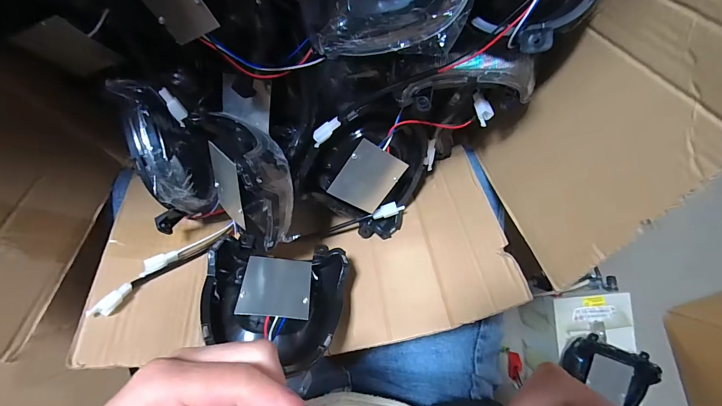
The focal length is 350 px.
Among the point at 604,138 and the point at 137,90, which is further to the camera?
the point at 137,90

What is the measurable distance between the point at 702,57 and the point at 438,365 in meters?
0.337

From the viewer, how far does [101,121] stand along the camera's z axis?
1.269ft

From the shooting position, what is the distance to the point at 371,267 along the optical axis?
398mm

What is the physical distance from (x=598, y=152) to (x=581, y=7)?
0.360 feet

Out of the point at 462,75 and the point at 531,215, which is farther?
the point at 531,215

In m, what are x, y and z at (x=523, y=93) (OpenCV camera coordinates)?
(0.149, -0.101, 0.317)

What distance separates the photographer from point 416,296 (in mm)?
367

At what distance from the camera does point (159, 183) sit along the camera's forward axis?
0.319 meters

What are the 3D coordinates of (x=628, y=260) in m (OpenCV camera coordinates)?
(0.911, 0.196, 1.179)

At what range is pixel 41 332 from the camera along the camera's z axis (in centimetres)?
32.8

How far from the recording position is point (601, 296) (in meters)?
0.637

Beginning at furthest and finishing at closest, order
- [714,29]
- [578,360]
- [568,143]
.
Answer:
1. [578,360]
2. [568,143]
3. [714,29]

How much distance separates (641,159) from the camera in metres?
0.244

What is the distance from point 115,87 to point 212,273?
0.201 meters

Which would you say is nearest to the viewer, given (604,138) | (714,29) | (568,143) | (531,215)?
(714,29)

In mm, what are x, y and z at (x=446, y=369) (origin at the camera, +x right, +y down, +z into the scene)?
(92, 181, 376)

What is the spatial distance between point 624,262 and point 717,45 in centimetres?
124.8

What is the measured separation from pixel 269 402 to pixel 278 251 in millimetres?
253

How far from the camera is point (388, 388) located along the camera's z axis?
0.368 meters

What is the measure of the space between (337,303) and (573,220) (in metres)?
0.228

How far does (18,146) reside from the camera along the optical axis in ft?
1.047

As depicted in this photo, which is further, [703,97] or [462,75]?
[462,75]
